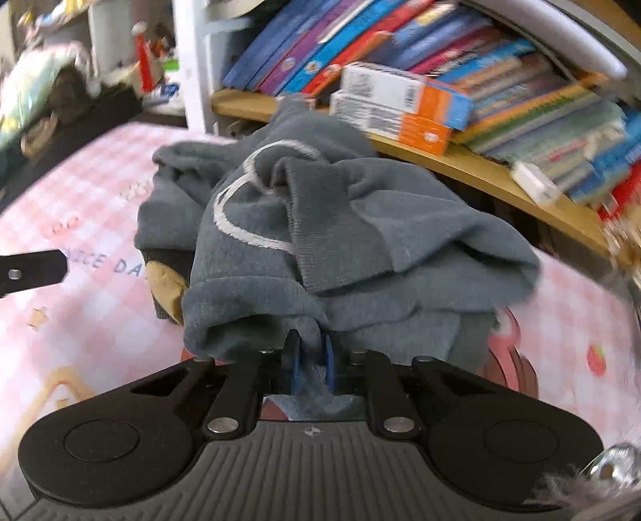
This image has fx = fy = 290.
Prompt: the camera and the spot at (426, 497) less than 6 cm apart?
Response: yes

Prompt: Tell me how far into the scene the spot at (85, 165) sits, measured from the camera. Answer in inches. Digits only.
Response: 13.8

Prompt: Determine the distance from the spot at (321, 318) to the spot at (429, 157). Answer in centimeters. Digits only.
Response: 25.6

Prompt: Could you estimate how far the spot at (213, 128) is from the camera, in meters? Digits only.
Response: 0.404

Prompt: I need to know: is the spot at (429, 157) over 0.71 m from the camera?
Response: no

